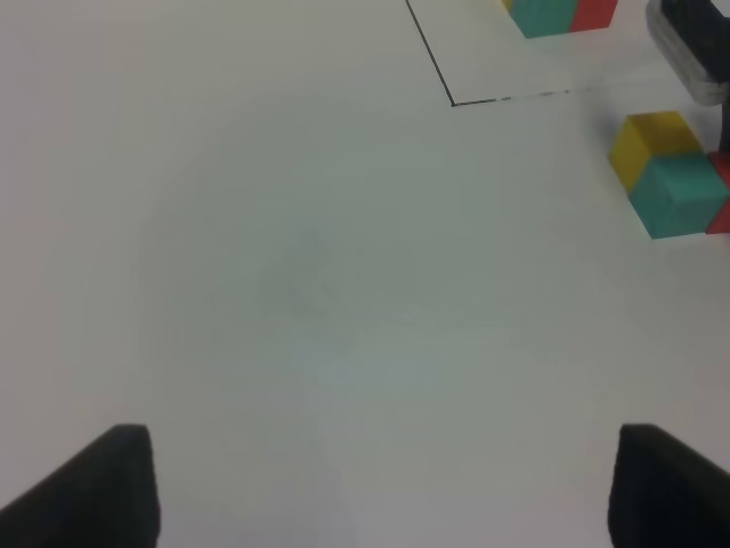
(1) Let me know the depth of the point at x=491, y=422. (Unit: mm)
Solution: 386
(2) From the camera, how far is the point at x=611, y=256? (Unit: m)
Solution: 0.46
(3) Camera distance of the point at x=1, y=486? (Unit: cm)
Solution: 35
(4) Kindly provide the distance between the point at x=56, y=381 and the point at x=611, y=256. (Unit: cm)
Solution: 35
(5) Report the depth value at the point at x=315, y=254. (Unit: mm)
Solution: 449
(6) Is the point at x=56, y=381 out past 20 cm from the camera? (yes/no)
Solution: yes
